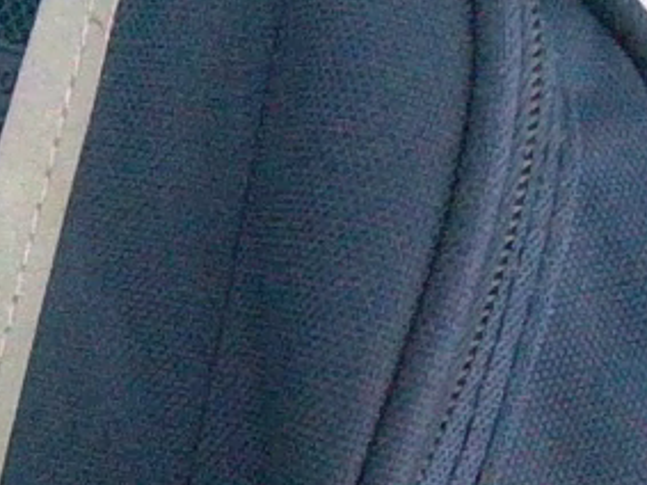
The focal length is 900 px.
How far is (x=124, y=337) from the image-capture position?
0.106 meters

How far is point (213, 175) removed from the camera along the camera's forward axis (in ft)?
0.364

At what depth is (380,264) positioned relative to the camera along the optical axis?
8.9 cm

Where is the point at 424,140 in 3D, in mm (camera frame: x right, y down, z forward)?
(10, -10, 93)

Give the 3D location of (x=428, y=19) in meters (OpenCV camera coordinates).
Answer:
(0.011, -0.023, 0.100)

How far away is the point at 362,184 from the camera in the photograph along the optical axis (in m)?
0.092

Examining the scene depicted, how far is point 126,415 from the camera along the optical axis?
4.12 inches

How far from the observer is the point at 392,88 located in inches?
3.77

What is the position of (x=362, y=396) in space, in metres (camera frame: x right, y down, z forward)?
(0.004, 0.015, 0.084)

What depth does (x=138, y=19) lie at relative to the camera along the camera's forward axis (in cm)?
11.5

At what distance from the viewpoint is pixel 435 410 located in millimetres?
85

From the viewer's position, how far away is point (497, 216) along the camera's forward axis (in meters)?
0.091
